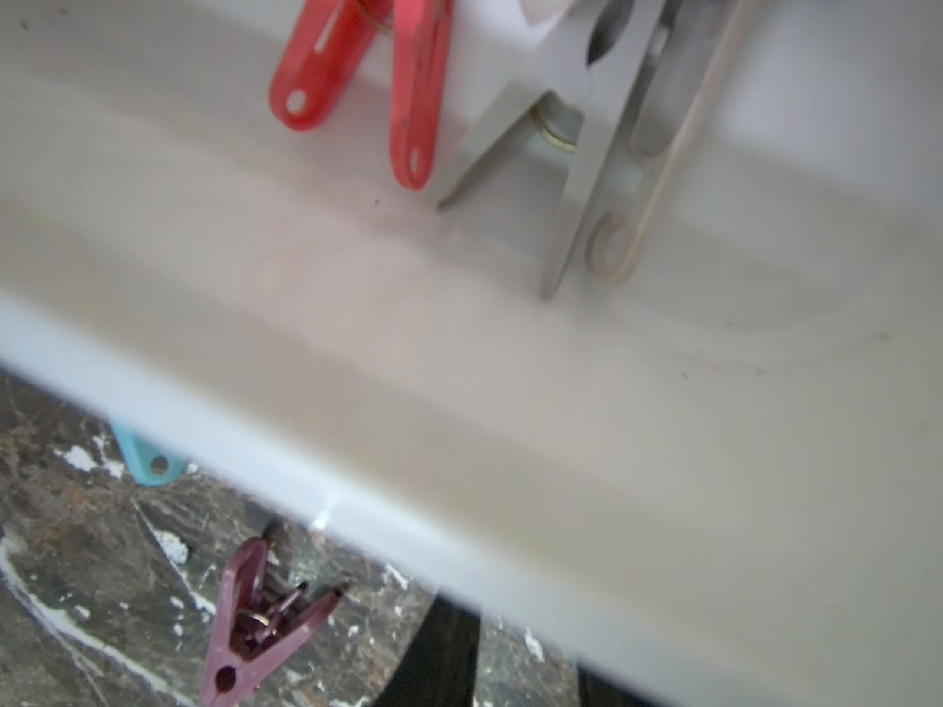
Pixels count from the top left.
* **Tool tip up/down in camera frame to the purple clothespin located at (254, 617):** Down.
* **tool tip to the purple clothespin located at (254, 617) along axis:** 8 mm.
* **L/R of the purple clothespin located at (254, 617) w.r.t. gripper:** Left.
